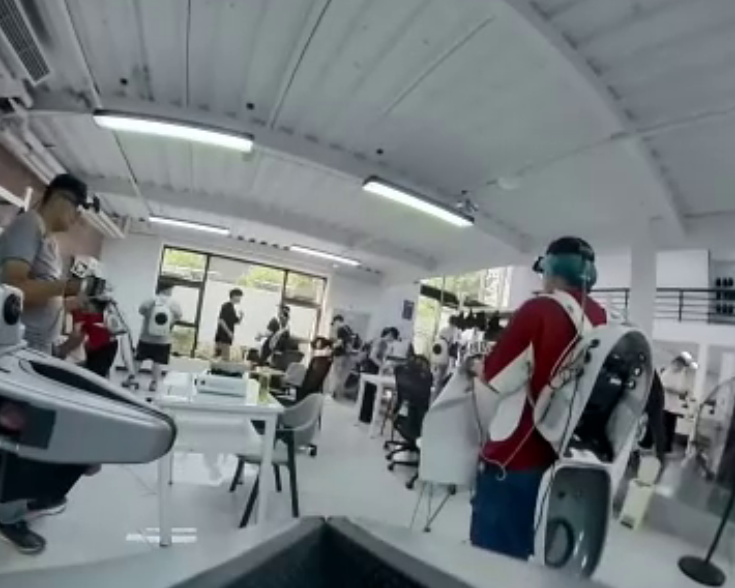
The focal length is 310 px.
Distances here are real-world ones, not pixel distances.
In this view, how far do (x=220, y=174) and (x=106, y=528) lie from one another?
3.58 meters

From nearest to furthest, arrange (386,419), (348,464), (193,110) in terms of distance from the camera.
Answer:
(193,110), (348,464), (386,419)

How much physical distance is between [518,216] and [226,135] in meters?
3.05

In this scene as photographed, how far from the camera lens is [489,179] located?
2938mm

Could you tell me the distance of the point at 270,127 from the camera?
2.54 m

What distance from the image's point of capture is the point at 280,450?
5.291ft

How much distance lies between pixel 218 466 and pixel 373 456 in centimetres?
163.2

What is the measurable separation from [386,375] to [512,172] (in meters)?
2.78

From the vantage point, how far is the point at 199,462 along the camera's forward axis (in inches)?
78.25

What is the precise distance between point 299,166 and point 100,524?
11.085 ft

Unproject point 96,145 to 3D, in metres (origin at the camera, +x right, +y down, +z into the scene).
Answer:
(-2.796, -1.772, 2.587)

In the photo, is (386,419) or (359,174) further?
(386,419)

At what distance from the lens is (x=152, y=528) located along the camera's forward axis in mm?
1093

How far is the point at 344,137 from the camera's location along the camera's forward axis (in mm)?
2659

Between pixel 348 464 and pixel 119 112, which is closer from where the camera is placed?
pixel 119 112

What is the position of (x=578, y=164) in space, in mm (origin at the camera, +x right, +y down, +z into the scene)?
(1717, -1114, 2340)

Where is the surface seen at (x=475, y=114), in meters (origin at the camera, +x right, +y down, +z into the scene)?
(0.776, -1.299, 2.153)

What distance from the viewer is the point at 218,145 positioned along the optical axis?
281.8cm

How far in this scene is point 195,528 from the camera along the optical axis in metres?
1.21

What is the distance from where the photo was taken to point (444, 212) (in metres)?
2.99

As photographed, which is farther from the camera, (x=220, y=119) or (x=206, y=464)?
(x=220, y=119)

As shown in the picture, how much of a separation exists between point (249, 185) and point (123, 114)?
1924 mm

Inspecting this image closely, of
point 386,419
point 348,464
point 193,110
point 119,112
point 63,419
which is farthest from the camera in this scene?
point 386,419
